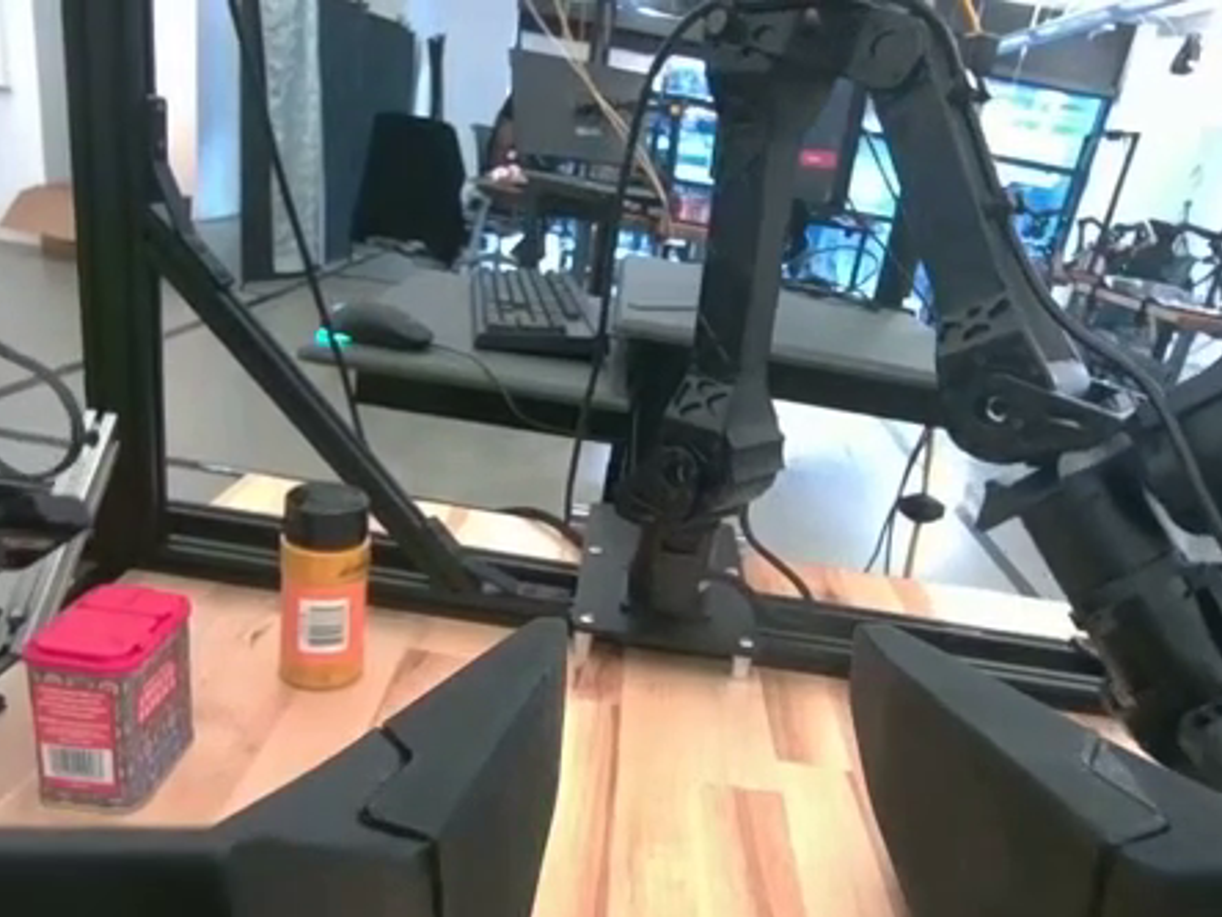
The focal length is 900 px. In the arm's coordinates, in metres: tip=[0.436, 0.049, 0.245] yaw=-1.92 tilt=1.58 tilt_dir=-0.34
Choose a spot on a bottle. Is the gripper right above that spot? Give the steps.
Bottle: pixel (323, 508)
Going straight down, the gripper lands: below the picture
Offset right in the picture: about -0.162 m
Offset up in the picture: about 0.350 m
Picture right, in the arm's axes = (cos(yaw), sin(yaw)) = (cos(-1.92), sin(-1.92)) = (-0.342, -0.940)
Picture up, in the arm's axes = (-sin(yaw), cos(yaw)) = (0.940, -0.342)
Move = offset right * picture right + offset up * picture up = -0.162 * (-0.342, -0.940) + 0.350 * (0.940, -0.342) = (0.384, 0.033) m
Goal = tip + move = (0.436, 0.049) + (0.384, 0.033) = (0.820, 0.082) m
Distance to move = sqrt(0.384^2 + 0.033^2) = 0.385 m
Lined up (within 0.02 m)? 0.385 >= 0.02, so no
